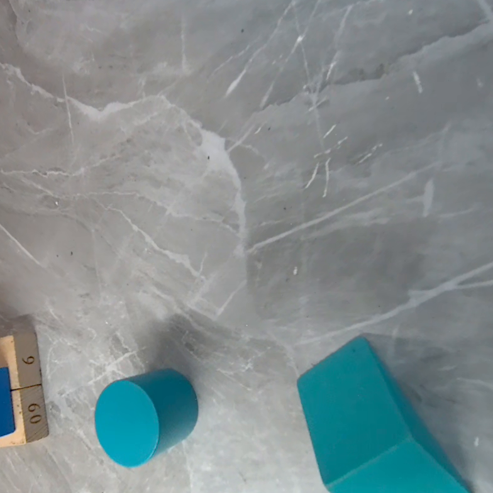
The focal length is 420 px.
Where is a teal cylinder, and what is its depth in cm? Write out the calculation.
Position in the image: (144, 418)
Edges: (99, 441), (191, 385)
Apparent span = sqrt((191 - 99)**2 + (441 - 385)**2) = 108 px
Physical span ~ 4.1 cm
Distance = focal length * physical span / apparent span = 420 * 4.1 / 108 = 15.9 cm
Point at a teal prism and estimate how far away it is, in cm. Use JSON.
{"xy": [376, 431], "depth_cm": 12.3}
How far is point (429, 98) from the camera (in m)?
0.14
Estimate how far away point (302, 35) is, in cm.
16.1
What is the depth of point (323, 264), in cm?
15.5
